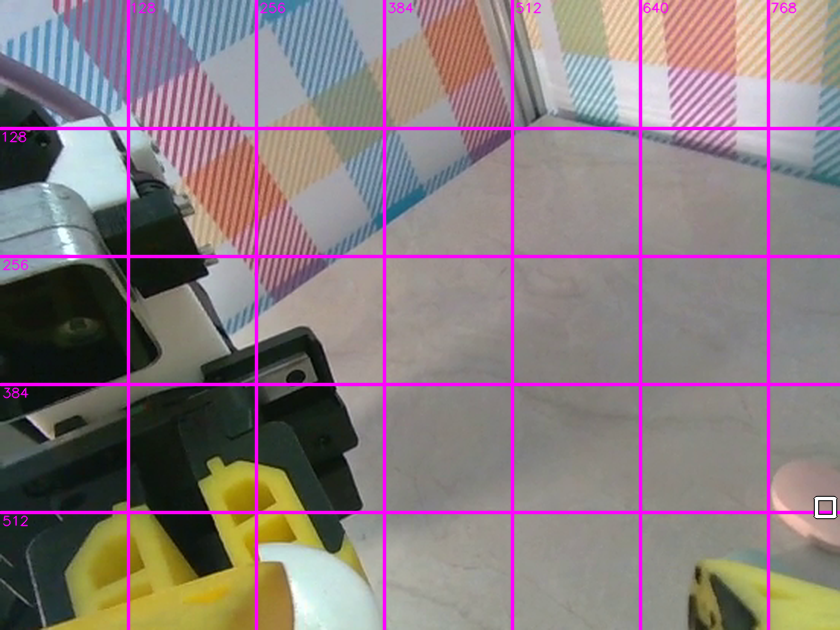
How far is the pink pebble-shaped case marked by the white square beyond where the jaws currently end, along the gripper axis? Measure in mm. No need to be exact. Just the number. 207
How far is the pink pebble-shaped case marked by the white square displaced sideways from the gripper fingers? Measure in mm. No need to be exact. right by 198
